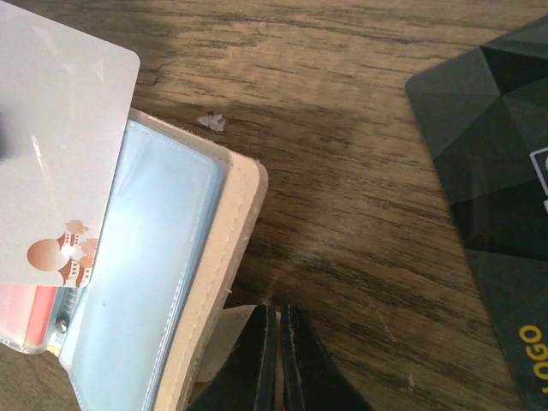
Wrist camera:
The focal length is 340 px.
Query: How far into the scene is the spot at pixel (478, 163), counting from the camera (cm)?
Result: 7.9 cm
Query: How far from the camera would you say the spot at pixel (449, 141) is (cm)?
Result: 8.2 cm
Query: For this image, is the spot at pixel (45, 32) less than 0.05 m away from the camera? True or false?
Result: false
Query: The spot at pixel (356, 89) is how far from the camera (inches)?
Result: 3.6 in
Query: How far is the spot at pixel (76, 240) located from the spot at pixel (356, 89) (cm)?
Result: 9.6 cm
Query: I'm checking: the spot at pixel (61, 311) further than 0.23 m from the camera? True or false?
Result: false
